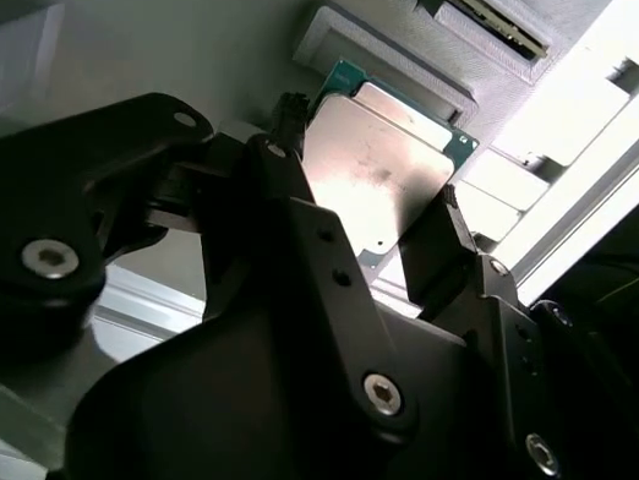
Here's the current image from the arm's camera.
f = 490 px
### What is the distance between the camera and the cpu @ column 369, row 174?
approximately 14.2 cm

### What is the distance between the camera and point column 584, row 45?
approximately 15.7 cm

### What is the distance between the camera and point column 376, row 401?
approximately 6.5 cm

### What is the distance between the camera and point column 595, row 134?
approximately 17.4 cm

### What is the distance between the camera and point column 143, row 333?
approximately 24.1 cm

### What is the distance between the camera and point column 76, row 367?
approximately 6.6 cm

